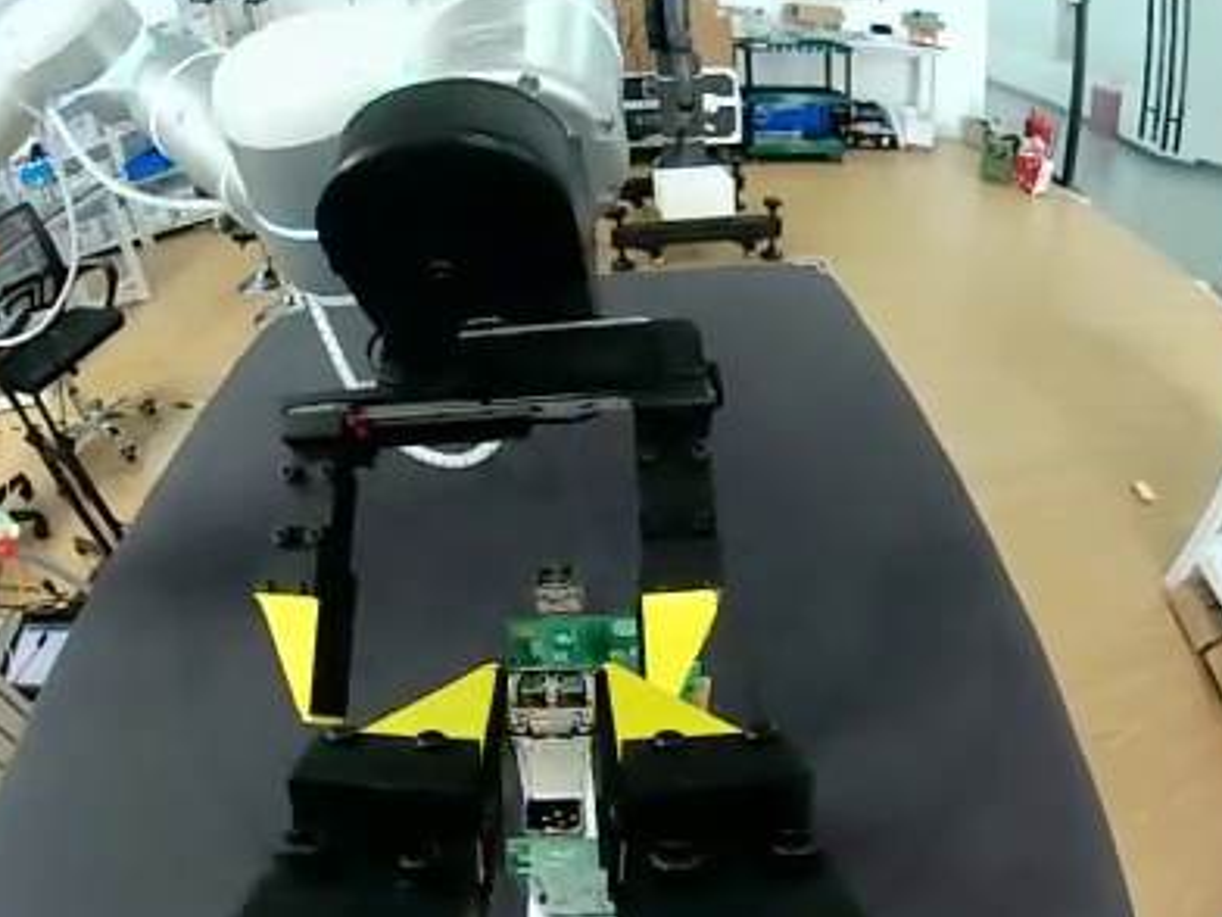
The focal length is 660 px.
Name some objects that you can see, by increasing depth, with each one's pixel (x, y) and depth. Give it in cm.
1. cardboard box: [802, 17]; 339.7 cm
2. white plastic bin: [918, 126]; 358.6 cm

